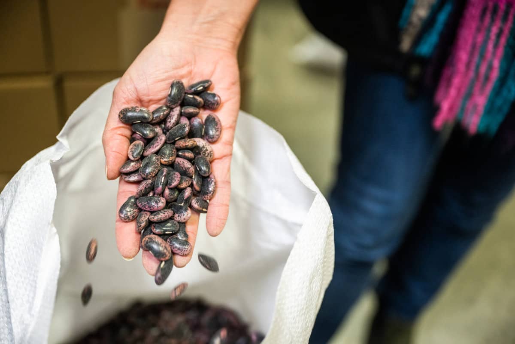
approx. length of the black bean at column 134, row 115 (cm) = 2.1
